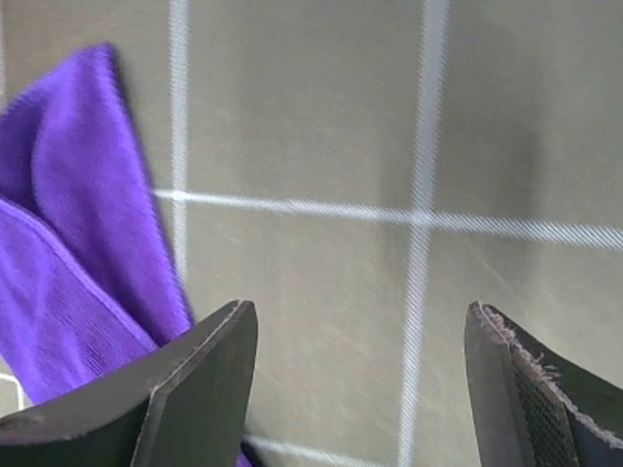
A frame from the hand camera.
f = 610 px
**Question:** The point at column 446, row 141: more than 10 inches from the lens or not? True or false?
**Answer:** False.

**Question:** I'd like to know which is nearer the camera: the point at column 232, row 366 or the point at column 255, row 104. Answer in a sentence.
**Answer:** From the camera's viewpoint, the closer of the point at column 232, row 366 and the point at column 255, row 104 is the point at column 232, row 366.

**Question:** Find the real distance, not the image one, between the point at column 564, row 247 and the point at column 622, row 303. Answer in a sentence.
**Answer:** The distance of the point at column 564, row 247 from the point at column 622, row 303 is about 1.1 inches.

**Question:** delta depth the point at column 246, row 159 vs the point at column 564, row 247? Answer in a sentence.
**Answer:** Taking the point at column 564, row 247 as the reference, the point at column 246, row 159 is farther away by 1.9 inches.

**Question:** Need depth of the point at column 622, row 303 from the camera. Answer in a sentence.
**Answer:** From the viewpoint of this photo, the point at column 622, row 303 is 7.9 inches away.

